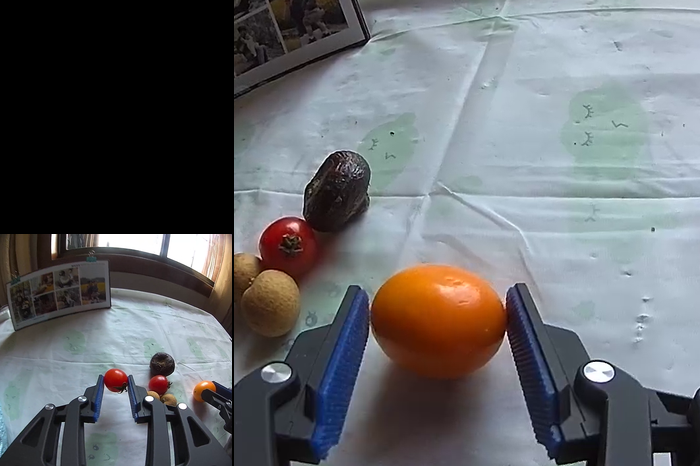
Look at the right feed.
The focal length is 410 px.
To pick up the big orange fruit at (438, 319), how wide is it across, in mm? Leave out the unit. 40
